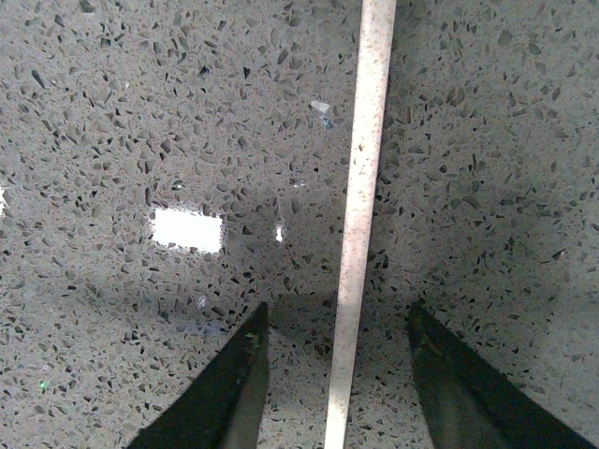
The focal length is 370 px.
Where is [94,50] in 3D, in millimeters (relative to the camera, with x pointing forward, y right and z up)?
(89, -50, 43)

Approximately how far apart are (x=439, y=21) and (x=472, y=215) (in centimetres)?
4.7

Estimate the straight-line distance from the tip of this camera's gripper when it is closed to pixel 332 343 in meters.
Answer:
0.011

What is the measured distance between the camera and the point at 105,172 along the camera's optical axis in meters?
0.096

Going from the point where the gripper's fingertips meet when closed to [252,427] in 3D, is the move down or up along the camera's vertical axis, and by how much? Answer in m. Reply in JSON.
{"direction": "down", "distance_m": 0.020}

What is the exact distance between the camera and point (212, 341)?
0.350ft

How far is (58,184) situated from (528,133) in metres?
0.119

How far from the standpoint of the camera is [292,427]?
0.113m

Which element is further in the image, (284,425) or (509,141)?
(284,425)

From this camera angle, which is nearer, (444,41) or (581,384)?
(444,41)

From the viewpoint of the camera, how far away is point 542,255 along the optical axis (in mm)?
96

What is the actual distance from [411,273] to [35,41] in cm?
11.0

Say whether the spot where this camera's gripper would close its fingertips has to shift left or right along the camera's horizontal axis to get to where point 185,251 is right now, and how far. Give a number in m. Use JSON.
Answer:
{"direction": "left", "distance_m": 0.039}

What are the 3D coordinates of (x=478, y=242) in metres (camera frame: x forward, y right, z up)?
(0.096, 0.046, -0.004)

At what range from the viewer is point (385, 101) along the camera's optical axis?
0.088 metres

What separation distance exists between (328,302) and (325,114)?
4.9cm

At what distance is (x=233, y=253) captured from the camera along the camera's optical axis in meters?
0.100

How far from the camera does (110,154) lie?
9.5cm

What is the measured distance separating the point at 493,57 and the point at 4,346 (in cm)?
15.5

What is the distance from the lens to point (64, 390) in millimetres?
113

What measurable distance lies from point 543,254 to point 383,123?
2.14 inches

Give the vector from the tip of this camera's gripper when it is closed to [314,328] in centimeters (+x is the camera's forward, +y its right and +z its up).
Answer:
(0.4, -0.4, -0.5)

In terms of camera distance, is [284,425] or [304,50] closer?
[304,50]

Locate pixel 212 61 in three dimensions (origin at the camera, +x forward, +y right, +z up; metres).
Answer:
(0.088, -0.021, 0.040)

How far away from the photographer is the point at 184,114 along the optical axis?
0.300 feet
